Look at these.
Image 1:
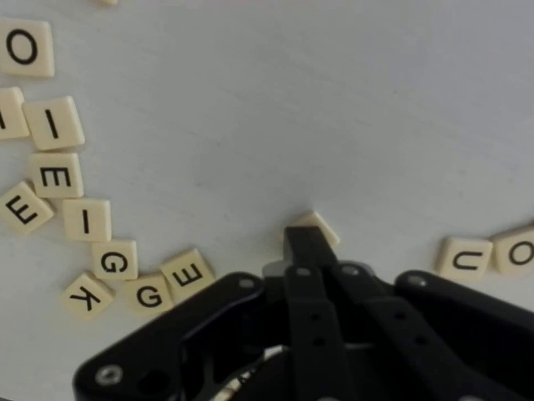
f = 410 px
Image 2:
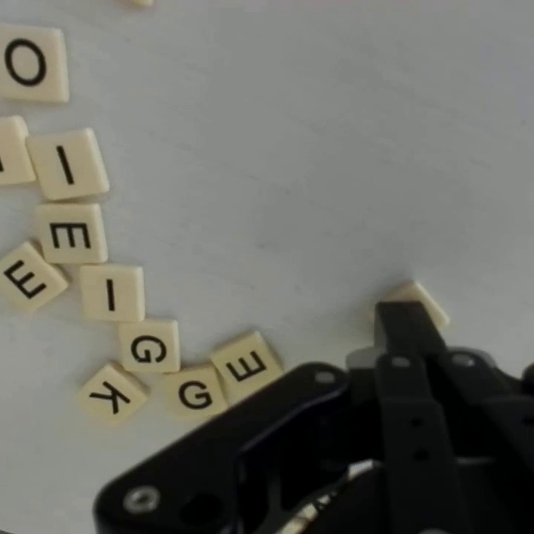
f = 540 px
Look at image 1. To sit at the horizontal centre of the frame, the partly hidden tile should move right.
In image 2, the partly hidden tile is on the left.
